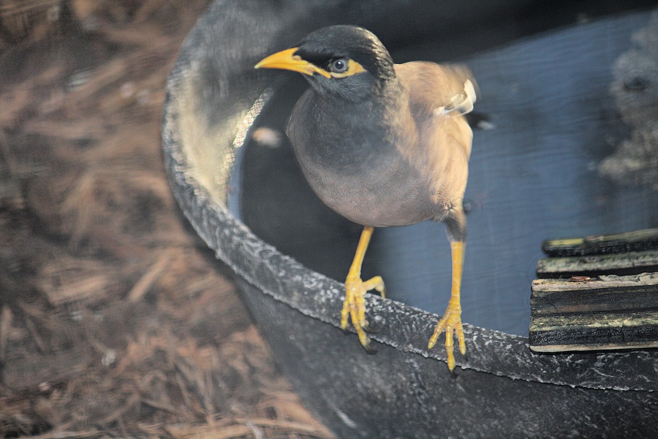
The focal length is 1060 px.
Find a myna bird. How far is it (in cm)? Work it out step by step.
Position in the image: (381, 149)
Opposite edges: (342, 26), (453, 368)
Apparent span = sqrt((453 - 342)^2 + (368 - 26)^2) = 360 px
Physical span: about 15.5 cm
Depth = focal length * physical span / apparent span = 1060 * 15.5 / 360 = 45.6 cm
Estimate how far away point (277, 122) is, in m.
0.574
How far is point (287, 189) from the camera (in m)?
0.566
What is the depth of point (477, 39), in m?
0.612
